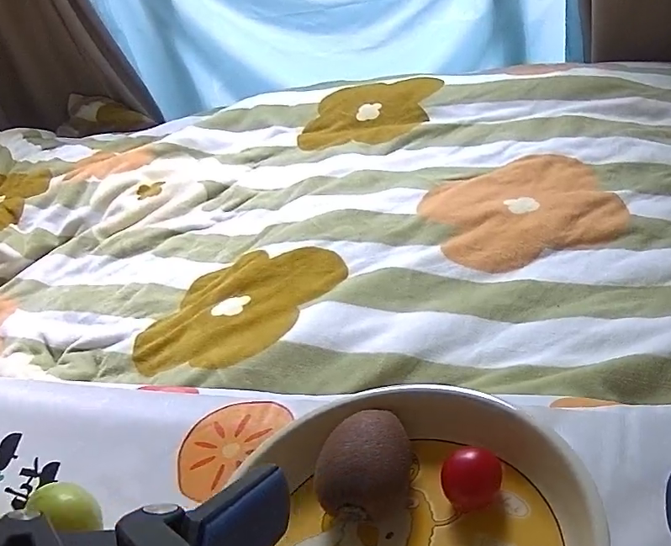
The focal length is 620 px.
Query: In three-dimensional space, how far apart are point (x=203, y=12) and point (x=217, y=63), in m? Tell me briefly.
Result: About 0.15 metres.
Query: What is the distance between the camera and point (x=203, y=12), in m? Answer in a sentence.
Result: The camera is 1.58 metres from point (x=203, y=12).
Query: Which one is less deep in the scene, point (x=501, y=500) or point (x=5, y=209)? Tell me briefly.
Result: Point (x=501, y=500), by the look of it.
